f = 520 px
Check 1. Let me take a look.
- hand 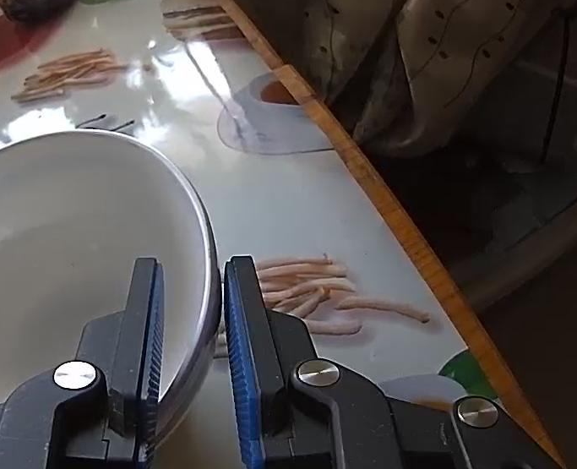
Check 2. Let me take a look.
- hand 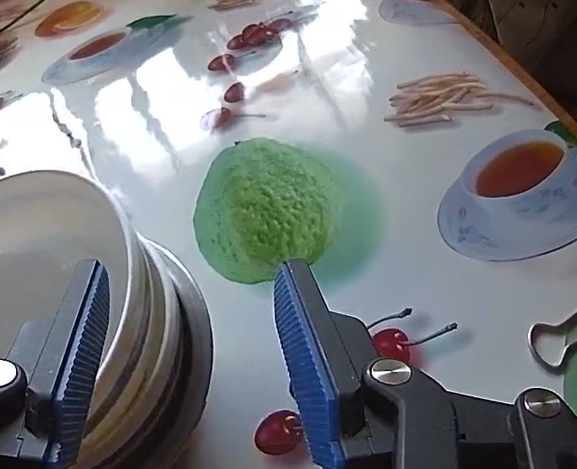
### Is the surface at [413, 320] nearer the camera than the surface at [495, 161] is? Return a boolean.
true

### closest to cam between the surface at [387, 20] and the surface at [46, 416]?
the surface at [46, 416]

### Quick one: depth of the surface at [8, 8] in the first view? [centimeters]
about 32 cm

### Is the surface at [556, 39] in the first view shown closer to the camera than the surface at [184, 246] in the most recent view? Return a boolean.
false

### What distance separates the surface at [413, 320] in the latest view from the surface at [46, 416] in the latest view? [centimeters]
about 16 cm

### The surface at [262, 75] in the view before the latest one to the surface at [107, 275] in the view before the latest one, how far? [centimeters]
about 15 cm

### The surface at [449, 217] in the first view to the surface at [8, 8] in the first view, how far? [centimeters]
about 48 cm

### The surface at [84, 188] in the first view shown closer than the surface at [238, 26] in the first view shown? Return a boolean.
true

